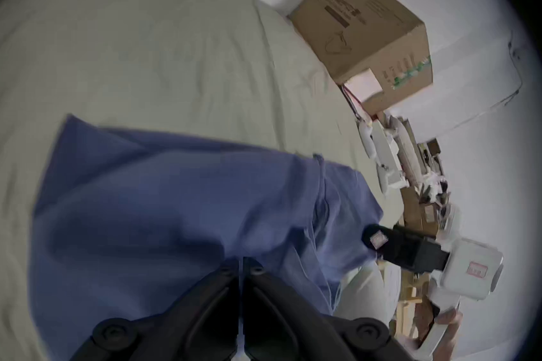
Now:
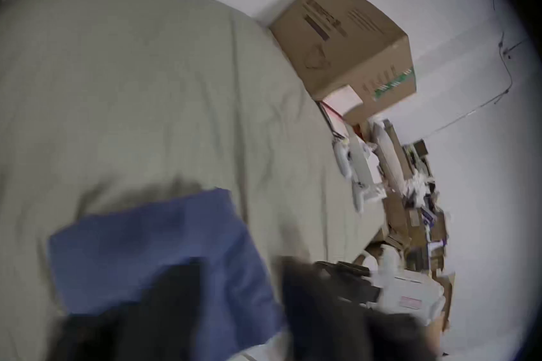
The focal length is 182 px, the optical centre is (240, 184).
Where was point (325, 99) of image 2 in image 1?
[346, 84]
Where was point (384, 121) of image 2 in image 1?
[398, 117]
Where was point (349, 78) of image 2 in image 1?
[370, 63]
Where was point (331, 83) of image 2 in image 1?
[352, 68]
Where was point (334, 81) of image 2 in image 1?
[355, 66]
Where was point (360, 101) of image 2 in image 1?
[380, 89]
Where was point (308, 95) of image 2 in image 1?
[330, 77]
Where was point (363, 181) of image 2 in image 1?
[386, 164]
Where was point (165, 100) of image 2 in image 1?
[200, 44]
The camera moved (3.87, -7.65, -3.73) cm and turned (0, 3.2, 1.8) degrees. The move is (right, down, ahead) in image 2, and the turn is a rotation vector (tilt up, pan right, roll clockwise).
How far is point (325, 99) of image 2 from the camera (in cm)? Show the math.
Match in image 1: (346, 84)
Lens distortion: too large to triangulate
Depth ≈ 66.5 cm
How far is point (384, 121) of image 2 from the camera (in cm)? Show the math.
Match in image 1: (398, 117)
Lens distortion: too large to triangulate
Depth ≈ 181.7 cm
